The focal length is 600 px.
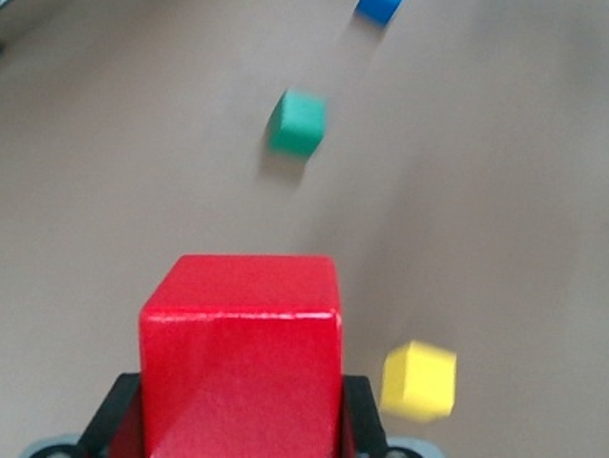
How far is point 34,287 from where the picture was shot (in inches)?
20.08

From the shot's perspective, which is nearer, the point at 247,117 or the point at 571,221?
the point at 247,117

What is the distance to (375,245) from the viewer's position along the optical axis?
26.28 inches

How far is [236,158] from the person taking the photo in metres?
0.647

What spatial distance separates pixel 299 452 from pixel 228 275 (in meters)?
0.050

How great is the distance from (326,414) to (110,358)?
406 millimetres

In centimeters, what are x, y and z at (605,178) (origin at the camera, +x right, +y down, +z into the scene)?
(43.7, -7.5, 88.2)

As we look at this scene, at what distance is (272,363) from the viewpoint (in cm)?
14.5

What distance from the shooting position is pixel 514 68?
0.919 metres

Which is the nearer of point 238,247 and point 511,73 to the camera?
point 238,247

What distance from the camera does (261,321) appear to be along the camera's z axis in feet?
0.468

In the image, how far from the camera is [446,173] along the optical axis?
76.2 centimetres

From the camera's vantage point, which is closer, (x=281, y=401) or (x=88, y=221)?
(x=281, y=401)

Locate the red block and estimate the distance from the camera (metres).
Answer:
[241,367], 0.144 metres

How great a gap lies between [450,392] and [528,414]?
128 millimetres

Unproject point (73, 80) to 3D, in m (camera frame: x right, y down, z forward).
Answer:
(-0.244, -0.156, 0.608)

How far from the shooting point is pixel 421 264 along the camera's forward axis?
682 mm

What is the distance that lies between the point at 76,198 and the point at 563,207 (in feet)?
2.045
